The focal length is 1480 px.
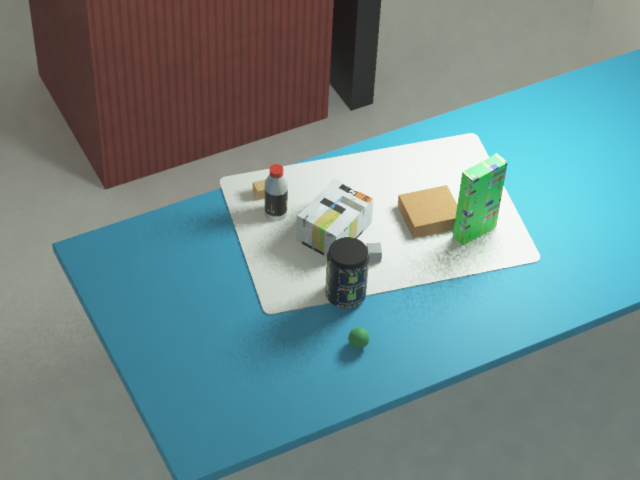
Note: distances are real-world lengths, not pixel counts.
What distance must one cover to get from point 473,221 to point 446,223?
0.069 meters

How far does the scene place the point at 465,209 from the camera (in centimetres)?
308.2

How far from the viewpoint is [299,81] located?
430.2cm

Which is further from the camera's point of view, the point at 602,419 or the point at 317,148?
the point at 317,148

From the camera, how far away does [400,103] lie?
4529mm

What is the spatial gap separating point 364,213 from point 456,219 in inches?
7.66

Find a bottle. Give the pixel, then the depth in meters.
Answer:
(276, 194), 3.124 meters

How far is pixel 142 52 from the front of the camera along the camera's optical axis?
394.3 centimetres

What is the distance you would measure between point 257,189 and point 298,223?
0.509ft

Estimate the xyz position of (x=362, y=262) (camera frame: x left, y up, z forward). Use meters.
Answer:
(-0.084, -0.045, 2.937)

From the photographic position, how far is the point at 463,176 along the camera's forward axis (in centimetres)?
303.4

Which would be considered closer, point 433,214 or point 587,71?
point 433,214

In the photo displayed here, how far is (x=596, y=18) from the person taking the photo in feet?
14.360

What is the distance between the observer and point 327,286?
3.006 meters

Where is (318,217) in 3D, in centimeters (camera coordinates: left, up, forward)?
(0.3, 4.7, 308.9)

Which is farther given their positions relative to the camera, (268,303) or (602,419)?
(602,419)

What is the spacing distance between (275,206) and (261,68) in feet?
3.687

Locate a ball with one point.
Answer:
(358, 338)

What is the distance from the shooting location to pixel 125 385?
289.0 centimetres
